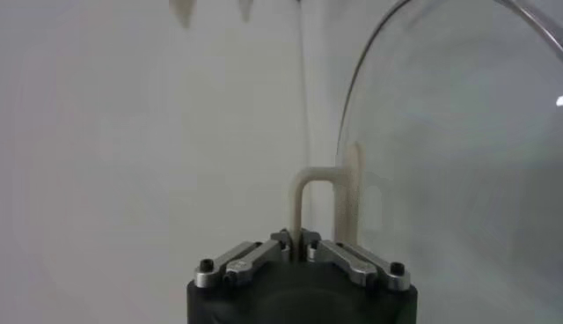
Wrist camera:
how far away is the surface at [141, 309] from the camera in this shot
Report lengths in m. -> The camera is 0.580 m from the surface at [141, 309].
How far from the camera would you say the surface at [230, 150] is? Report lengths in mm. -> 591 mm from the camera.
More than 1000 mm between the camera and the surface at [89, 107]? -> no
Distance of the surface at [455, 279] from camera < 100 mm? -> no
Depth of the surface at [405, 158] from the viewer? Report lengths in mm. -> Depth: 258 mm.
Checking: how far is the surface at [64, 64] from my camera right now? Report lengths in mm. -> Estimated at 554 mm.
